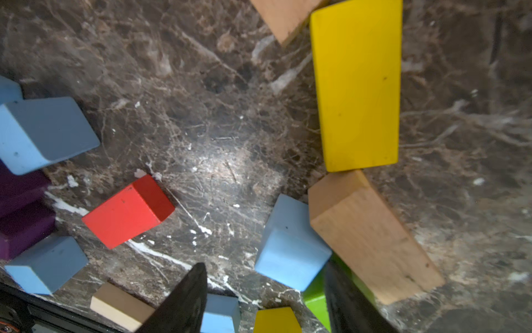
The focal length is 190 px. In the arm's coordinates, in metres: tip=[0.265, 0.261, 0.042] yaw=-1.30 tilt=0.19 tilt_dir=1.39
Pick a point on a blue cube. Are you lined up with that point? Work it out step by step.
Blue cube: pixel (47, 132)
Going straight down, the gripper lands at: (266, 269)
Error right in the image ~ -0.119 m
Error up in the image ~ 0.060 m
Image right, in the arm's axes = (cos(yaw), sin(yaw)) = (cos(-1.30), sin(-1.30)) = (0.267, -0.964)
Image up, in the arm's axes = (-sin(yaw), cos(yaw)) = (0.964, 0.267)
Move = error right * image right + error up * image up = -0.119 * (0.267, -0.964) + 0.060 * (0.964, 0.267) = (0.026, 0.131) m
Goal = tip + move = (0.265, 0.261) + (0.026, 0.131) = (0.291, 0.392) m
Length of the move = sqrt(0.026**2 + 0.131**2) = 0.134 m
Lined up (within 0.02 m)? 0.134 >= 0.02, so no
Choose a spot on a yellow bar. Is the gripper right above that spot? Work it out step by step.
Yellow bar: pixel (355, 28)
Going straight down, the gripper lands at: (266, 269)
Error right in the image ~ 0.029 m
Error up in the image ~ 0.100 m
Image right, in the arm's axes = (cos(yaw), sin(yaw)) = (cos(-1.30), sin(-1.30)) = (0.267, -0.964)
Image up, in the arm's axes = (-sin(yaw), cos(yaw)) = (0.964, 0.267)
Move = error right * image right + error up * image up = 0.029 * (0.267, -0.964) + 0.100 * (0.964, 0.267) = (0.104, -0.001) m
Goal = tip + move = (0.265, 0.261) + (0.104, -0.001) = (0.369, 0.260) m
Length of the move = sqrt(0.104**2 + (-0.001)**2) = 0.104 m
Lined up (within 0.02 m)? 0.104 >= 0.02, so no
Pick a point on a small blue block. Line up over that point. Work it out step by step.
Small blue block: pixel (45, 266)
Going straight down, the gripper lands at: (266, 269)
Error right in the image ~ -0.179 m
Error up in the image ~ -0.044 m
Image right, in the arm's axes = (cos(yaw), sin(yaw)) = (cos(-1.30), sin(-1.30)) = (0.267, -0.964)
Image up, in the arm's axes = (-sin(yaw), cos(yaw)) = (0.964, 0.267)
Move = error right * image right + error up * image up = -0.179 * (0.267, -0.964) + (-0.044) * (0.964, 0.267) = (-0.090, 0.161) m
Goal = tip + move = (0.265, 0.261) + (-0.090, 0.161) = (0.175, 0.422) m
Length of the move = sqrt((-0.090)**2 + 0.161**2) = 0.184 m
Already lined up (within 0.02 m)? 0.184 >= 0.02, so no
